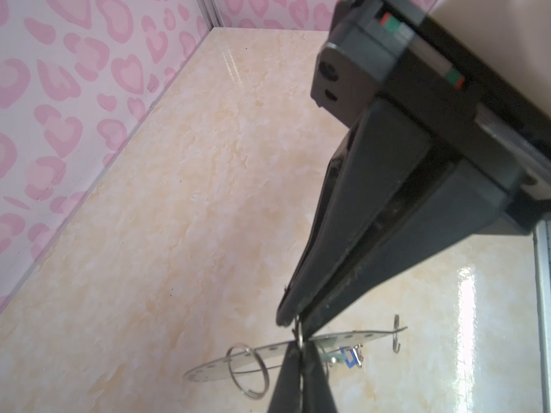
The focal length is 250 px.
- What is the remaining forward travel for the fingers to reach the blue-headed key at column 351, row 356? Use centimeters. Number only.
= 12.5
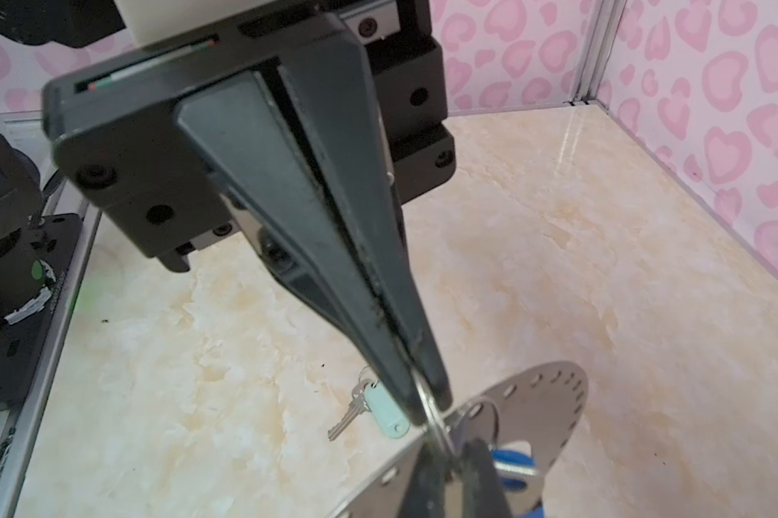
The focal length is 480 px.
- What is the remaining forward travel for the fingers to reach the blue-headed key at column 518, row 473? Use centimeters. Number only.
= 1.6
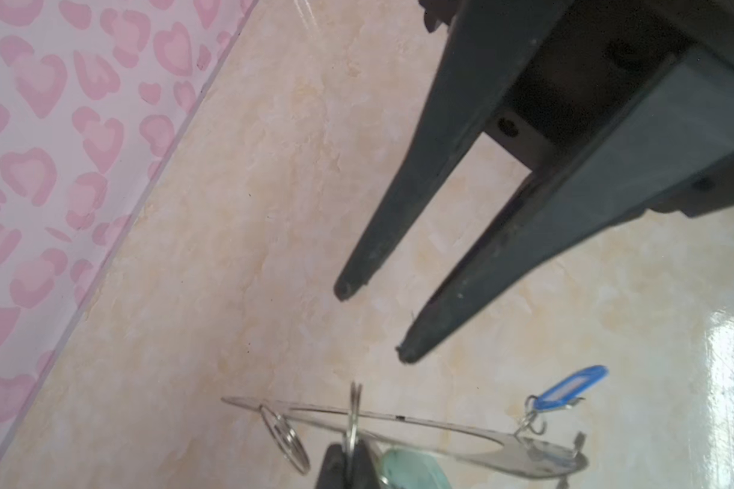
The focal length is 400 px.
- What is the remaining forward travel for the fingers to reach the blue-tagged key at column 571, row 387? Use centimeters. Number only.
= 17.4
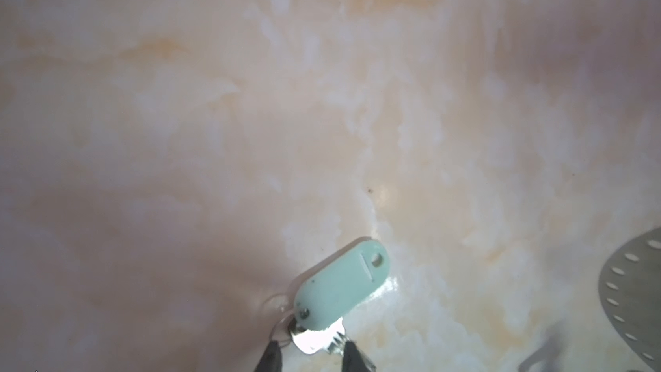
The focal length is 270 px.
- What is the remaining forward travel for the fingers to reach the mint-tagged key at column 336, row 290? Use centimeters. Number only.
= 2.5
